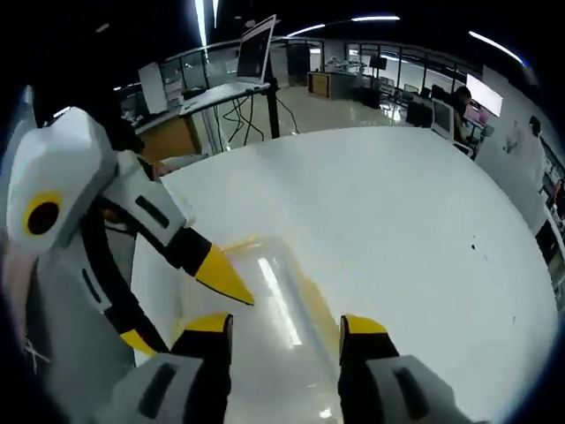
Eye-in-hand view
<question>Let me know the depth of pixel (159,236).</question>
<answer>0.090 metres</answer>
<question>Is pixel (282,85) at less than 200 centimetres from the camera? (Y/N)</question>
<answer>N</answer>
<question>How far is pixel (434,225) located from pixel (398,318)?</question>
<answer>0.192 metres</answer>
